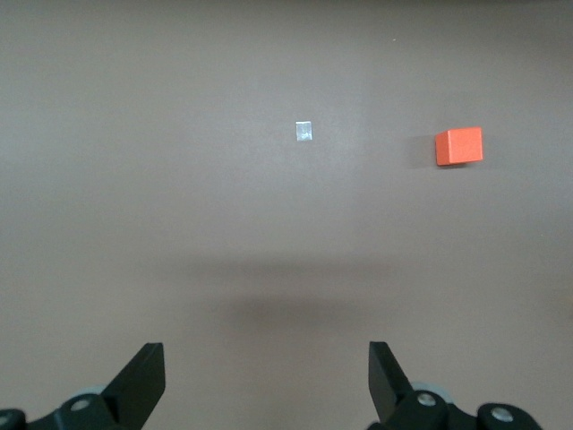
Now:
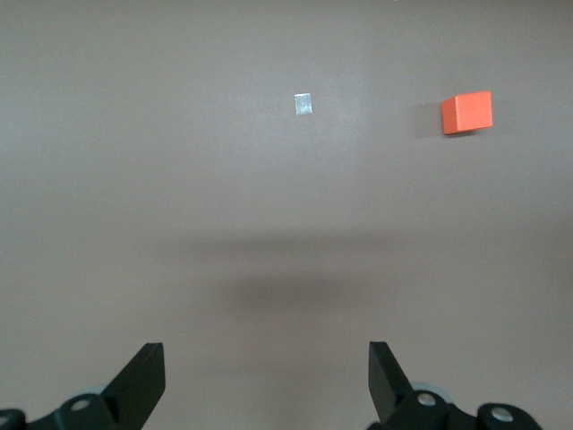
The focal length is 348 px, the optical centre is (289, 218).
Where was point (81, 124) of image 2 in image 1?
[90, 141]
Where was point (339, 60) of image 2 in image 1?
[340, 92]
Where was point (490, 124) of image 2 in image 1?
[480, 158]
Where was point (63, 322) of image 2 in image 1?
[57, 332]
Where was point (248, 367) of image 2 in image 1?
[238, 386]
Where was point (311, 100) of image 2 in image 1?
[311, 128]
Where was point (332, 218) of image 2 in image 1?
[327, 241]
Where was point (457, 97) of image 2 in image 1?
[450, 131]
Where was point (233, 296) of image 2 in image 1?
[227, 313]
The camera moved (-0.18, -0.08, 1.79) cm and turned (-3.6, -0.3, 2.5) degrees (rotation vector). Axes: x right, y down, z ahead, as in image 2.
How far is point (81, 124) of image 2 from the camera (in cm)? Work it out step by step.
In image 1: (90, 141)
Lens distortion: small
With the camera's turn undone = (90, 141) rotated by (3.6, 0.3, -2.5) degrees = (86, 127)
Shift in x = 86 - 81 = 5 px, too small to triangulate
Depth ≈ 53.8 cm
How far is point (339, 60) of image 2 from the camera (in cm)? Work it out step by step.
In image 1: (340, 92)
Lens distortion: small
With the camera's turn undone = (340, 92) rotated by (3.6, 0.3, -2.5) degrees = (337, 64)
Shift in y = 64 - 60 = 4 px, too small to triangulate
Depth ≈ 51.8 cm
